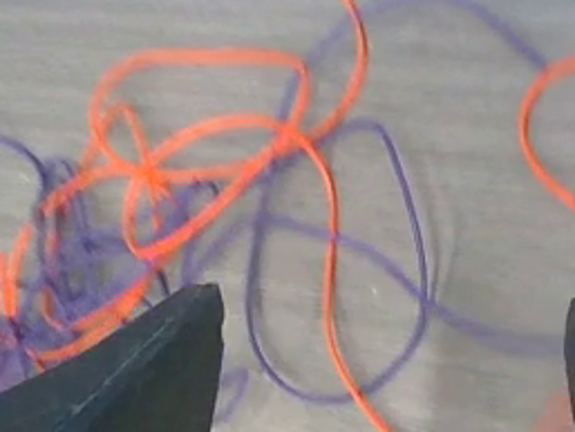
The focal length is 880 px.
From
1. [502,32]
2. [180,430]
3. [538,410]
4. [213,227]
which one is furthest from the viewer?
[213,227]

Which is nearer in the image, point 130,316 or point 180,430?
point 180,430

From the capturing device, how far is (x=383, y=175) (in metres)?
0.28

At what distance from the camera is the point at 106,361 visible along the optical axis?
0.371 ft

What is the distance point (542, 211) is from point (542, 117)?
0.03 metres

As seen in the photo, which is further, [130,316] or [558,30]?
[130,316]

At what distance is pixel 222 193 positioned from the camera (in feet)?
1.00

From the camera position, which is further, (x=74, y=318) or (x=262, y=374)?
(x=74, y=318)

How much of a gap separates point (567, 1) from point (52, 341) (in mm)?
211

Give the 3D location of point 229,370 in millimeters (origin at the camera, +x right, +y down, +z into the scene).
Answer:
(-18, 51, 293)

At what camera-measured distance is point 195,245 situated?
1.006ft

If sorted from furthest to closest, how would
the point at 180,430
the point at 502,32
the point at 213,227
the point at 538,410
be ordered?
the point at 213,227
the point at 502,32
the point at 538,410
the point at 180,430

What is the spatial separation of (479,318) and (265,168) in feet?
0.29

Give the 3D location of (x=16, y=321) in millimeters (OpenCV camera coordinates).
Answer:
(-96, 38, 330)

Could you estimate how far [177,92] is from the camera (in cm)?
32.1

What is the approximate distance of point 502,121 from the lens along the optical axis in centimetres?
27.1

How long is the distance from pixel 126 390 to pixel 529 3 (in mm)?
213

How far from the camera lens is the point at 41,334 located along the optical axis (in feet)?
1.07

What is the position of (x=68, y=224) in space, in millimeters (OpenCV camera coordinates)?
(-78, 3, 329)

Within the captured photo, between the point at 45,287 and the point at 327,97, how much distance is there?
12.3cm

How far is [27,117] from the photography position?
34.6cm

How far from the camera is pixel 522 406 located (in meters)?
0.25

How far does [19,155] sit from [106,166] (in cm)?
3.9
